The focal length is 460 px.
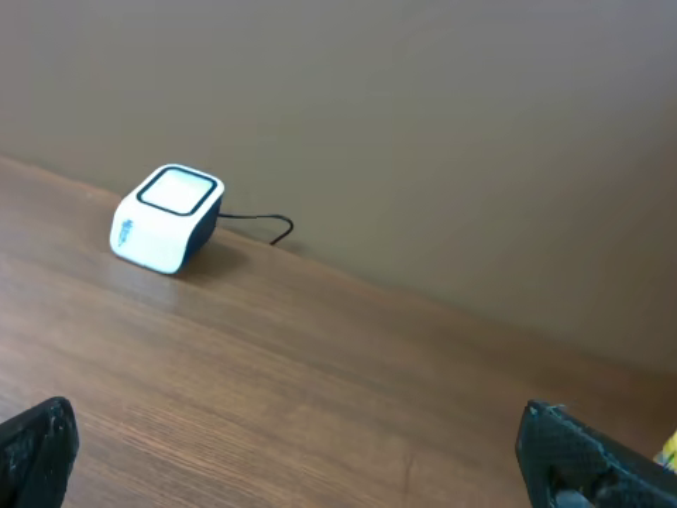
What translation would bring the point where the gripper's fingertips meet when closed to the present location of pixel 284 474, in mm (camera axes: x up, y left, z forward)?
(-117, 29, 217)

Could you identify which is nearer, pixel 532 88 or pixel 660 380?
pixel 532 88

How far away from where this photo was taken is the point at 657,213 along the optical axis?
23.11 inches

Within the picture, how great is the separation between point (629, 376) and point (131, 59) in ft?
2.54

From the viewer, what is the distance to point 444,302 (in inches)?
26.02

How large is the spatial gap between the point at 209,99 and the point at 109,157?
0.18 metres

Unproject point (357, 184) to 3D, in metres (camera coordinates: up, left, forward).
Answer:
(0.094, -0.024, 0.620)

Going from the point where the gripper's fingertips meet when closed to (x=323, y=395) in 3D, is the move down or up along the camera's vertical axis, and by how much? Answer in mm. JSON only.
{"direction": "down", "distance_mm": 88}

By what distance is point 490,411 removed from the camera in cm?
45.2

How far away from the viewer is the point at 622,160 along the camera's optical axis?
56.9 cm

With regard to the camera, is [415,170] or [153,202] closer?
[153,202]

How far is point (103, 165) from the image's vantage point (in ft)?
2.15

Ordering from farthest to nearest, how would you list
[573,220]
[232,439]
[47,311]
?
[573,220] → [47,311] → [232,439]

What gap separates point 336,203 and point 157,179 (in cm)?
23.8

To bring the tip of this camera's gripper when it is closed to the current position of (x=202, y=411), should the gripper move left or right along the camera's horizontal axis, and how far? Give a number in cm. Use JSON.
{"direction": "left", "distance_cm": 9.4}

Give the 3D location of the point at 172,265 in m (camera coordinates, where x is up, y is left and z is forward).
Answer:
(-0.013, 0.182, 0.488)

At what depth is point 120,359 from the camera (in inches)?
14.11

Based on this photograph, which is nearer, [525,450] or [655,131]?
[525,450]

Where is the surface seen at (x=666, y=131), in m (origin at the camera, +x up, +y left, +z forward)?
(0.140, -0.372, 0.553)

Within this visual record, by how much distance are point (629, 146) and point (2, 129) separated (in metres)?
0.86

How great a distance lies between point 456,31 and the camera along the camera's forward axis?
1.771 feet

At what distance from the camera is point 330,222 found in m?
0.64

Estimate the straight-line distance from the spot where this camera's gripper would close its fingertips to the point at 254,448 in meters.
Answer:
0.26

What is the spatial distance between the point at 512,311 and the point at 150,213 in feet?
1.61

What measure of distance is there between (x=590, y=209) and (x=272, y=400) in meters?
0.46

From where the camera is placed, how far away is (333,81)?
576 mm

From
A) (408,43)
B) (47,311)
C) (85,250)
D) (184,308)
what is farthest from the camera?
(408,43)
